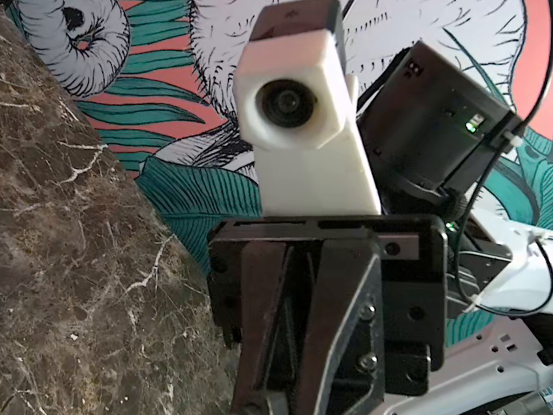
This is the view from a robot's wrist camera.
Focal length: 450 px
Looking at this photo, what's the depth of the spot at column 203, row 117?
(a) 15.4 in
(b) 30.0 in
=> (b) 30.0 in
Quick one: depth of the spot at column 508, row 49?
(a) 43.0 in
(b) 27.1 in
(c) 68.2 in
(d) 108.2 in
=> (b) 27.1 in
how much farther is the spot at column 159, row 411 compared to the spot at column 325, row 26
(a) 36.6 in
(b) 7.3 in
(c) 12.5 in
(d) 21.4 in
=> (c) 12.5 in
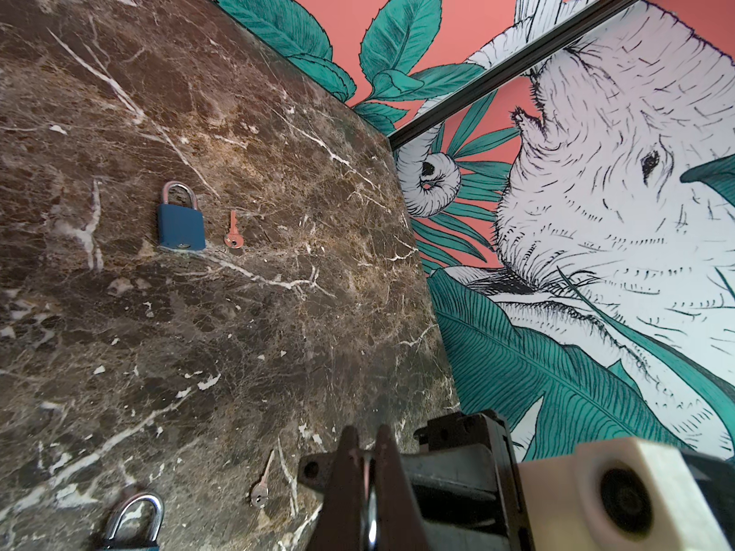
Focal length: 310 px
Looking at this photo, what's the depth of the spot at column 92, row 309?
(a) 9.0 in
(b) 6.1 in
=> (a) 9.0 in
Quick one: depth of the spot at column 44, row 99?
(a) 5.6 in
(b) 9.4 in
=> (b) 9.4 in
how much farther is the spot at column 283, row 243 compared to the spot at column 142, row 334
(a) 3.0 in
(b) 11.6 in
(c) 1.6 in
(d) 5.9 in
=> (d) 5.9 in
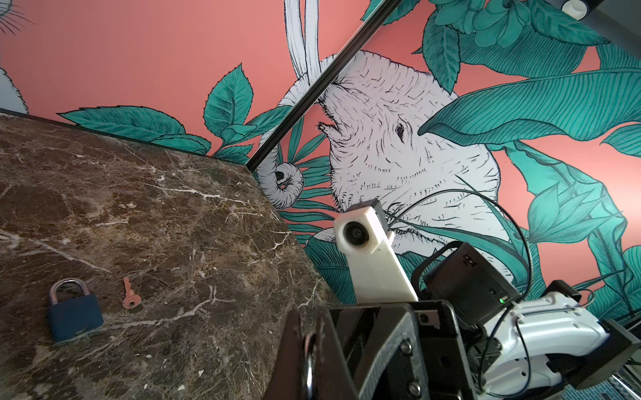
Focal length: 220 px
Looking at this photo, what's the depth of the spot at column 396, row 147?
(a) 28.8 in
(b) 50.1 in
(c) 9.5 in
(d) 16.5 in
=> (a) 28.8 in
Quick one: depth of the spot at column 323, row 162?
(a) 52.6 in
(b) 32.5 in
(c) 85.2 in
=> (b) 32.5 in
